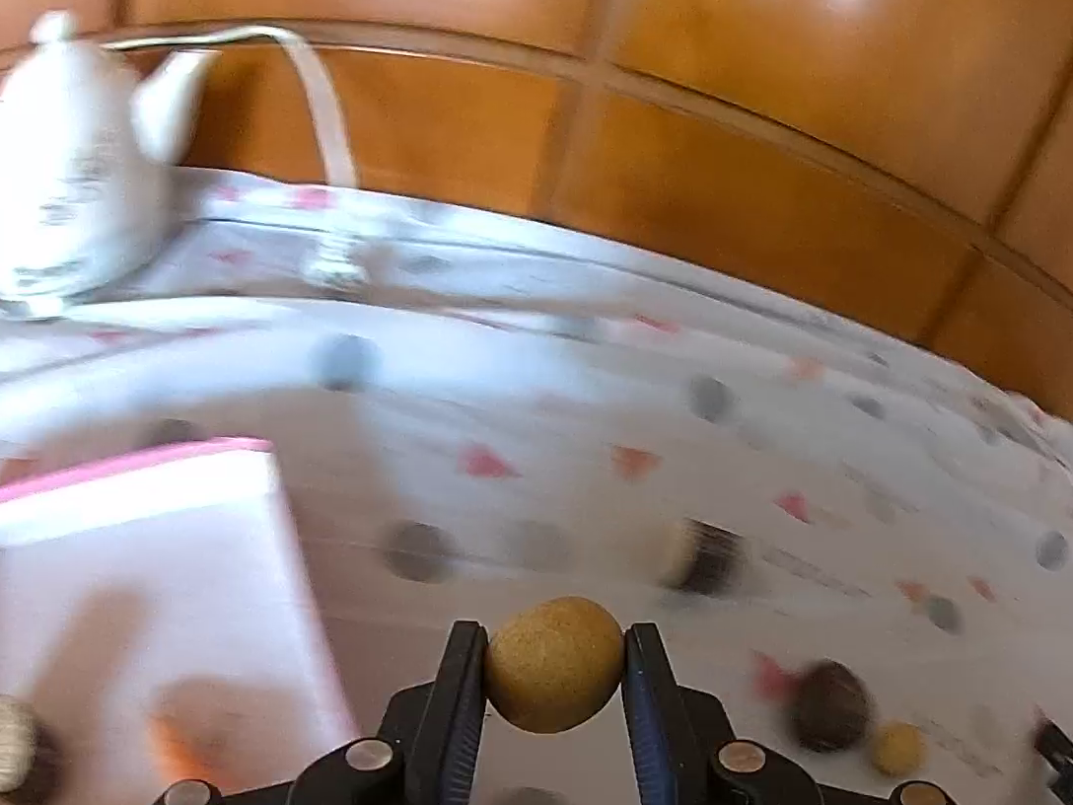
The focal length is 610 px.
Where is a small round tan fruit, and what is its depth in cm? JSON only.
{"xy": [553, 663], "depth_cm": 10.4}
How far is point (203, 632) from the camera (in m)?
0.191
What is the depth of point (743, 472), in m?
0.344
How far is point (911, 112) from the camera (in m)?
0.348
